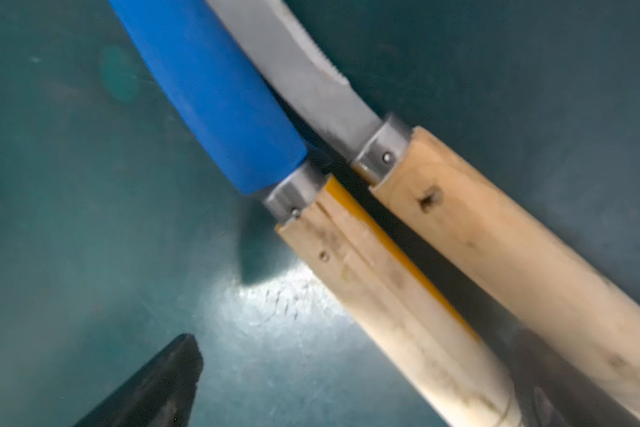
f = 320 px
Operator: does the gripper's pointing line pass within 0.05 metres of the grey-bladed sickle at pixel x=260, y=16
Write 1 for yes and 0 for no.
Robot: 0
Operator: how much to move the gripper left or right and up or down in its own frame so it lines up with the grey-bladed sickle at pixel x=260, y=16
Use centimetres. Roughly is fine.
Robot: Left: 2 centimetres, then up: 9 centimetres
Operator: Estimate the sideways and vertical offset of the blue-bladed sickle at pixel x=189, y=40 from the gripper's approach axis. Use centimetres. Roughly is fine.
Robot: Left: 3 centimetres, then up: 8 centimetres
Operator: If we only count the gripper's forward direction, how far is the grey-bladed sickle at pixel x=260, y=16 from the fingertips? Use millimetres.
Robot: 20 millimetres
